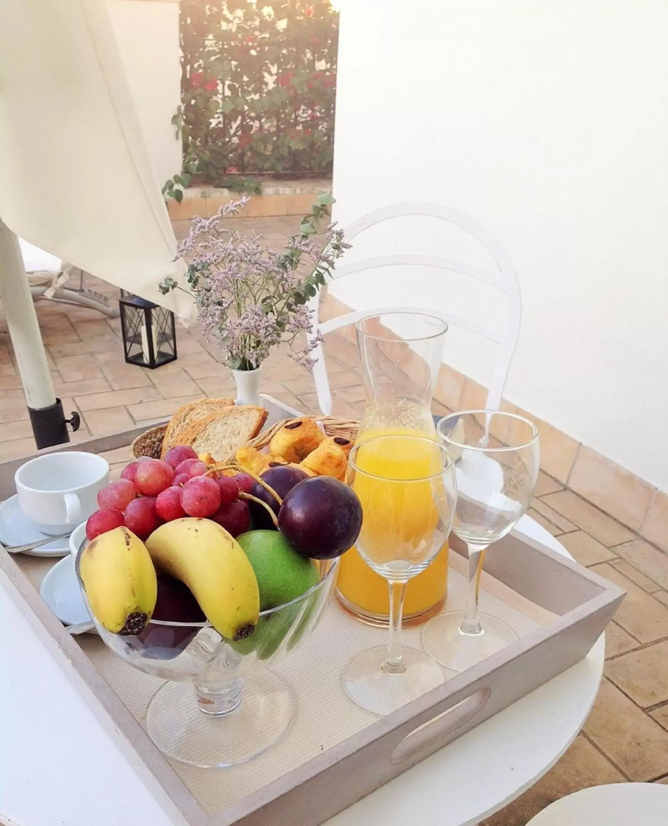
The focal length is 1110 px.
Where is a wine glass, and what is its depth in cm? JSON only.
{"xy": [399, 556], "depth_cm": 75.3}
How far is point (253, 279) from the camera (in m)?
0.957
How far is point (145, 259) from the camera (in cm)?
100.3
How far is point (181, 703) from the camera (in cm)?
76.4
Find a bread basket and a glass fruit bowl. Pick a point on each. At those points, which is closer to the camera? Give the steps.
Bread basket: pixel (259, 442), depth ≈ 97.2 cm
Glass fruit bowl: pixel (219, 679), depth ≈ 70.9 cm
Comparison: 70.9 < 97.2
Closer to the camera: glass fruit bowl
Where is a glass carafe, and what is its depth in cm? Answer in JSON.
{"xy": [396, 412], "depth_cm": 92.4}
